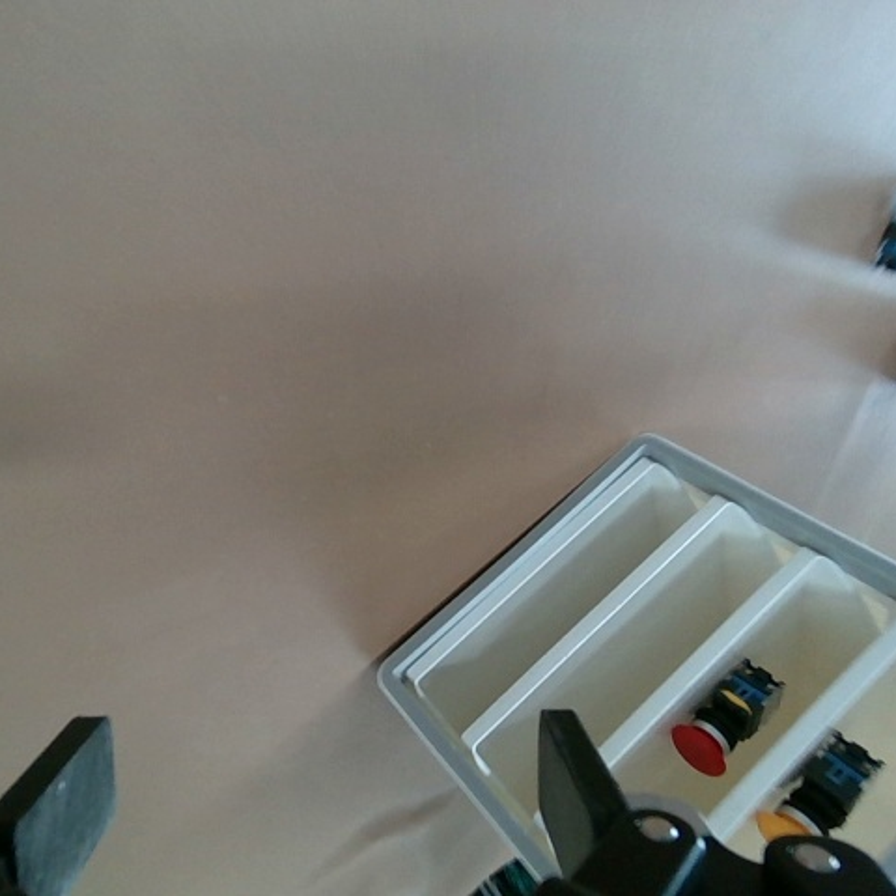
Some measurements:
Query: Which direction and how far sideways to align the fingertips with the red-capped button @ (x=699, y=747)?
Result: 214 mm to the right
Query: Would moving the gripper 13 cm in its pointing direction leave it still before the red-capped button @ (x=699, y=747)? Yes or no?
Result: Yes
